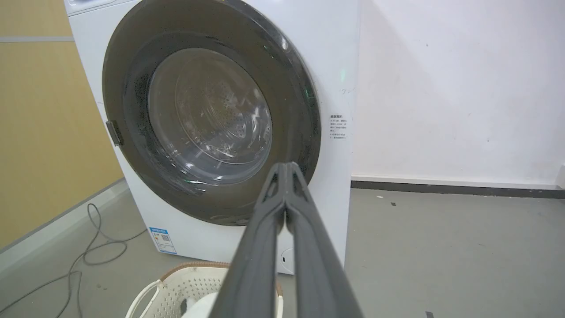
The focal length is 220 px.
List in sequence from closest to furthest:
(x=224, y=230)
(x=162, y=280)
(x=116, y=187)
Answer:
(x=162, y=280) < (x=224, y=230) < (x=116, y=187)

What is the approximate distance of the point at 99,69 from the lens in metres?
0.47

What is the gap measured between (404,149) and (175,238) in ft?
3.00

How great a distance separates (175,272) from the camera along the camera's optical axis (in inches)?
20.44

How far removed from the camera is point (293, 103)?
367 millimetres

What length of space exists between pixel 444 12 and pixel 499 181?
707mm

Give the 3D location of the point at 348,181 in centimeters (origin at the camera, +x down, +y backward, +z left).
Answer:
(4.6, -44.6, -14.0)

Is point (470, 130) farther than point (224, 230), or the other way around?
point (470, 130)

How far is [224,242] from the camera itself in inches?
24.54

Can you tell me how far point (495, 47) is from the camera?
675mm

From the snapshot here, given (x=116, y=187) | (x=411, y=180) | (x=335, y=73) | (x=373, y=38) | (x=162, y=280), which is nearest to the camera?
(x=335, y=73)

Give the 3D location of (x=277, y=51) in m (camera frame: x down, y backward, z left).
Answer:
(-0.166, -0.327, 0.005)

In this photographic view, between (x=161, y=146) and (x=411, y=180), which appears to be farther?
(x=411, y=180)

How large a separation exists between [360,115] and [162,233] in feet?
2.72

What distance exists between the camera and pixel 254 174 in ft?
1.66

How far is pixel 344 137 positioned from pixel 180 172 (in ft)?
1.33

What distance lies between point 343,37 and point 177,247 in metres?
0.74

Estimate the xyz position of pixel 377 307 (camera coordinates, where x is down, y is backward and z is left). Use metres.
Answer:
(0.385, -0.550, -0.251)

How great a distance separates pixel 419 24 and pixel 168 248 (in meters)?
1.12

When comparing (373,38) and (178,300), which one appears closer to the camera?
(178,300)

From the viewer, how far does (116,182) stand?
1.12 m

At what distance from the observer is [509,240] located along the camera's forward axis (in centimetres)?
68.5

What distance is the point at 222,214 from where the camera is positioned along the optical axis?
20.71 inches
